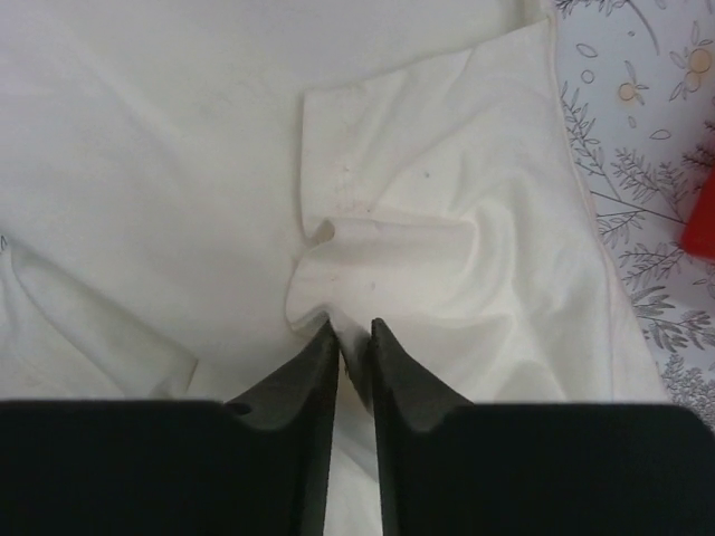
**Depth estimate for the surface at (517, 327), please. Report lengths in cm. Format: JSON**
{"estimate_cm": 21.5}

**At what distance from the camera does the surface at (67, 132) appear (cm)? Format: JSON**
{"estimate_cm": 15.9}

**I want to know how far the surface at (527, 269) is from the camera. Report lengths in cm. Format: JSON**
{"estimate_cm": 20.9}

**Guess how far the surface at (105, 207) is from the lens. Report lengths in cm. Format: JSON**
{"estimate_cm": 16.3}

